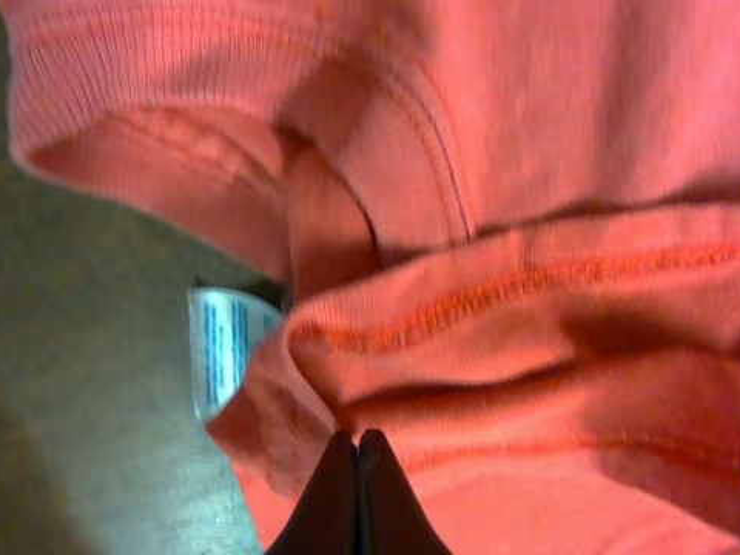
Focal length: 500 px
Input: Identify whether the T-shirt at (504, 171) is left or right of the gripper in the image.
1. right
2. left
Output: 1
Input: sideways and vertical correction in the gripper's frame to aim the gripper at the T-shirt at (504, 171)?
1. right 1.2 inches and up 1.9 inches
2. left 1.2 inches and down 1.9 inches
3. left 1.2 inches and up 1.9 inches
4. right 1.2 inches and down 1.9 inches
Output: 1
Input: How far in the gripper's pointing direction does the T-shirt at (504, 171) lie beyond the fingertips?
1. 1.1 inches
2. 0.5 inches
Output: 1
